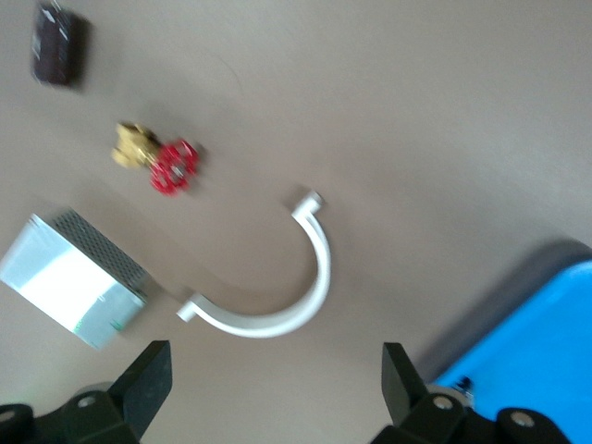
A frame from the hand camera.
### Looking at this frame, should the TCP go left to align with the white curved clip?
yes

### How much distance separates the camera from the white curved clip? Answer in centimetres. Tell me briefly.
Relative to the camera, the white curved clip sits at a depth of 38.3 cm.

